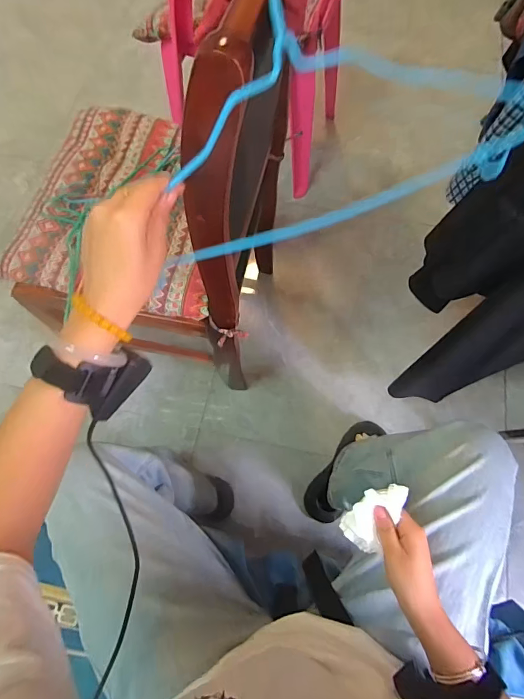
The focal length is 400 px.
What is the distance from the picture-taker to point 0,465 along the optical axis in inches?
12.30

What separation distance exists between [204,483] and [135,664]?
1.594ft

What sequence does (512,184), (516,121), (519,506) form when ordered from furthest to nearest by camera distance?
1. (519,506)
2. (516,121)
3. (512,184)

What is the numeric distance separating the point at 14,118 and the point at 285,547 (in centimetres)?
181.6

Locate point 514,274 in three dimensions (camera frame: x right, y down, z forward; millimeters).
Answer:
(364, -108, 584)

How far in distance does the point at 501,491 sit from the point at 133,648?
1.685 ft

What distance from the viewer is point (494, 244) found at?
0.559 m

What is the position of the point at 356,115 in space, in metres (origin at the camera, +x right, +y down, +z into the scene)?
(0.357, -0.881, 1.526)

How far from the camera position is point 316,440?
3.504 ft

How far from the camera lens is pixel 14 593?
10.41 inches

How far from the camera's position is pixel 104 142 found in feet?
2.760

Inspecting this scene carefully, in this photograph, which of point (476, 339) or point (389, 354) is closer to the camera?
point (476, 339)

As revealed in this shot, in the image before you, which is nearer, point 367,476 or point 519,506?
point 367,476

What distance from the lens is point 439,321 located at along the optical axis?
1.205m

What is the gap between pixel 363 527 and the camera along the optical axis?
462 millimetres

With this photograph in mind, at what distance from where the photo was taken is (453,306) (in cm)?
118.9

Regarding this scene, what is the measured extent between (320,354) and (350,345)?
9.7 centimetres

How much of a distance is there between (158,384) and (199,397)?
0.390ft

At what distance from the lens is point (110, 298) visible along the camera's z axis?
12.72 inches

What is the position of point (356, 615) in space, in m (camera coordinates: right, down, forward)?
(0.122, 0.346, 0.526)

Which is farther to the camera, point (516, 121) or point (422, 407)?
point (422, 407)

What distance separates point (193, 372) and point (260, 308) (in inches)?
11.26

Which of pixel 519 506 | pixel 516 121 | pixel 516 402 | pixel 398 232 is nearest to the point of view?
pixel 516 121
